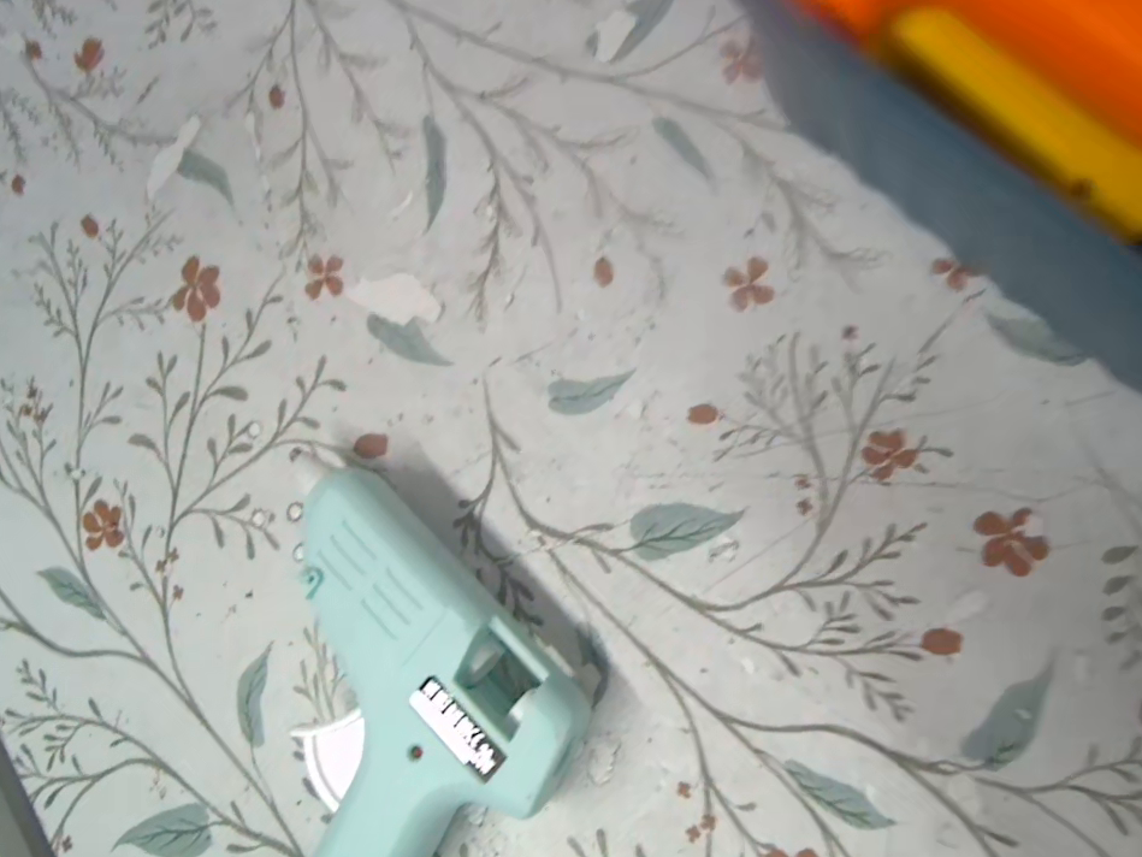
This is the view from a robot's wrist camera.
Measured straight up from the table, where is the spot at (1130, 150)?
3.5 centimetres.
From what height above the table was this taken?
21.9 centimetres.
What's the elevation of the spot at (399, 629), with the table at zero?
2.5 centimetres.
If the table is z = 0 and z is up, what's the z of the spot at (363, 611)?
2.5 centimetres.
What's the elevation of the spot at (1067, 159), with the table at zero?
3.3 centimetres.
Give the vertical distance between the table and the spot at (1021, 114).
3.5 centimetres.
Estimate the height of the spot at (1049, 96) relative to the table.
3.6 centimetres.
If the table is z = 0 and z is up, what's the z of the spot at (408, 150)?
0.0 centimetres.
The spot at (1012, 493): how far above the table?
0.0 centimetres.
